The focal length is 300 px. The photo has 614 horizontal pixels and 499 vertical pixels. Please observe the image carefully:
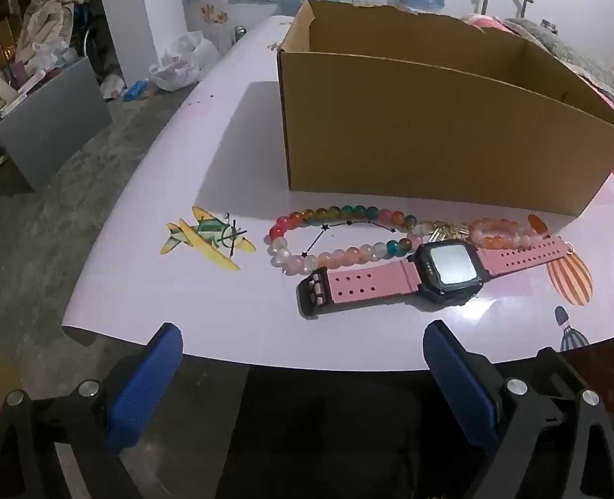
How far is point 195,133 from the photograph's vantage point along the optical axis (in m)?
0.29

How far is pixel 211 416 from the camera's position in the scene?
56.3 centimetres

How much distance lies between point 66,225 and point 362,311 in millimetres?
1143

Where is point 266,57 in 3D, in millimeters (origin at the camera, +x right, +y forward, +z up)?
(-64, 410, 305)

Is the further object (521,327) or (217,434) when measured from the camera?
(217,434)

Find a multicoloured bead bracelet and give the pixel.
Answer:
[341, 236]

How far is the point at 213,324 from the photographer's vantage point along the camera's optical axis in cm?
17.5

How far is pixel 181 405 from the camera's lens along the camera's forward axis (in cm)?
57.5

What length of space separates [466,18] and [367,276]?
0.95 m

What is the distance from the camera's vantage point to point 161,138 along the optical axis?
290 millimetres

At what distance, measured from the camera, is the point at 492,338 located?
0.538 ft

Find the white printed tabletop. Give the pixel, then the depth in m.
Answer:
(222,165), 0.255 m

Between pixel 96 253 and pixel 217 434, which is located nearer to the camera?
pixel 96 253

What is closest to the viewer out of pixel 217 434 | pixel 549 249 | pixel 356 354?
pixel 356 354

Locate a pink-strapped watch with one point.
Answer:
(424,273)

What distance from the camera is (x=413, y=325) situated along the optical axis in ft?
0.57

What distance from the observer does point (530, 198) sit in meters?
0.21

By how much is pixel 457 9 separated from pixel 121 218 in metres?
2.35

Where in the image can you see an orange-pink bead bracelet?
(498, 232)

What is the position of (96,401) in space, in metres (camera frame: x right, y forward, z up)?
(-0.054, 0.057, -0.040)

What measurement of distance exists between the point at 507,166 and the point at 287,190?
0.17m

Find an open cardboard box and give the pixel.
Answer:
(439, 135)
